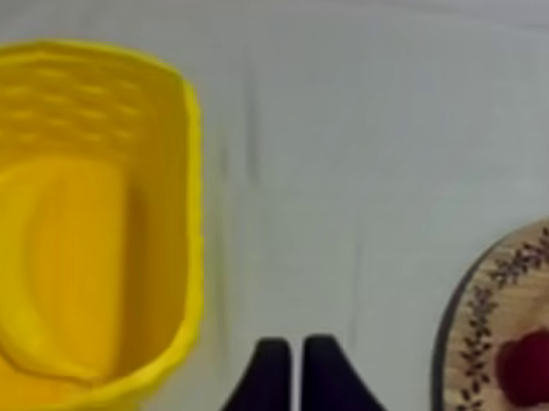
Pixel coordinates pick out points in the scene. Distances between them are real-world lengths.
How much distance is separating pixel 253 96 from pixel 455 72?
0.647 ft

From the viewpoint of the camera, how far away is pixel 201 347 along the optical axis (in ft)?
1.458

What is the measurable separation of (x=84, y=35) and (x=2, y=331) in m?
0.295

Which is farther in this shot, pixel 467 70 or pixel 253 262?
pixel 467 70

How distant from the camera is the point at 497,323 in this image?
18.29 inches

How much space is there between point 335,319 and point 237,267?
79mm

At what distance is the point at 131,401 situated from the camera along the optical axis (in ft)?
1.114

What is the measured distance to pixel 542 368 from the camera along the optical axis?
42.2 cm

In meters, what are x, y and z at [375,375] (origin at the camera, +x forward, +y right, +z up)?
(0.444, 0.068, -0.115)

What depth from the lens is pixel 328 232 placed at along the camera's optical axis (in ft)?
1.657

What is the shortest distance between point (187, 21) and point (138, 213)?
0.739 feet

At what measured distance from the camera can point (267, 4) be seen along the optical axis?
2.060ft

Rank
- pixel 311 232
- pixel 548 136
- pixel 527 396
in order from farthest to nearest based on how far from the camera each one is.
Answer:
pixel 548 136, pixel 311 232, pixel 527 396

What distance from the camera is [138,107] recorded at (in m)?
0.447

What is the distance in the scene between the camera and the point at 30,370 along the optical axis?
1.310 feet

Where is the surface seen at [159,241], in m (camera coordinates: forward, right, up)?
(0.405, -0.070, -0.021)

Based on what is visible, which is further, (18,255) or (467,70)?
(467,70)

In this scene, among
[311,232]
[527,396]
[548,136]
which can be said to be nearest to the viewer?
[527,396]

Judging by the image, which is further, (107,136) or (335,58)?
(335,58)

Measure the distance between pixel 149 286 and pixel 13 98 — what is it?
162 millimetres

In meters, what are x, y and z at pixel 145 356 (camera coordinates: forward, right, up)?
(0.394, -0.078, -0.090)

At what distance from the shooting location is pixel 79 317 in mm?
423

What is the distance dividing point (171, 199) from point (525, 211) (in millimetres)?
305
